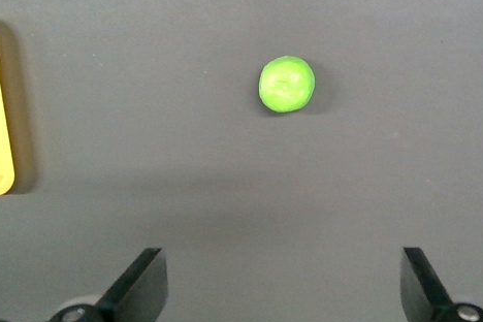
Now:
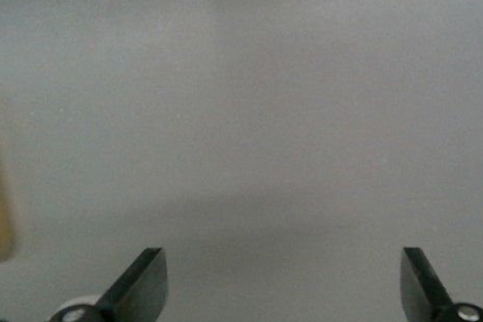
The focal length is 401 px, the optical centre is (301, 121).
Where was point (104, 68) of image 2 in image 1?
[139, 19]
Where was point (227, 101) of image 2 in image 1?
[254, 63]
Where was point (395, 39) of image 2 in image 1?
[420, 21]
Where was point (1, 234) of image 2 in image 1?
[25, 167]
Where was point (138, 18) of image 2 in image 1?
out of view
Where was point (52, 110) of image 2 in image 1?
[84, 54]
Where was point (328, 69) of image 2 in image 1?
[353, 43]
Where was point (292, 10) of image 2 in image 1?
out of view
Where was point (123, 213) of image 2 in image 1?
[143, 159]
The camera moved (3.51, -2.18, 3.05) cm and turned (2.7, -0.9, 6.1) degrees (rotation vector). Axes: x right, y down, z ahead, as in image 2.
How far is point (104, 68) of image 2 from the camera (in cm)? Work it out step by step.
In image 1: (139, 19)
Lens distortion: small
Without the rotation = (139, 19) rotated by (-2.7, 0.9, -6.1) degrees = (139, 57)
Shift in x = 139 - 104 = 35 px
Pixels from centre = 139 - 301 = -162 px
Depth = (focal length · move right - pixels from centre · move ahead) / shift = (401 · 3.51 - (-162) · 3.05) / 35 = (1407.51 - (-494.1)) / 35 = 1901.61 / 35 = 54.3 cm
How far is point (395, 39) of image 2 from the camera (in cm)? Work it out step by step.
In image 1: (420, 21)
Lens distortion: small
Without the rotation = (420, 21) rotated by (-2.7, 0.9, -6.1) degrees = (415, 28)
Shift in x = 415 - 395 = 20 px
Pixels from centre = 415 - 301 = 114 px
Depth = (focal length · move right - pixels from centre · move ahead) / shift = (401 · 3.51 - 114 · 3.05) / 20 = (1407.51 - 347.7) / 20 = 1059.81 / 20 = 53.0 cm
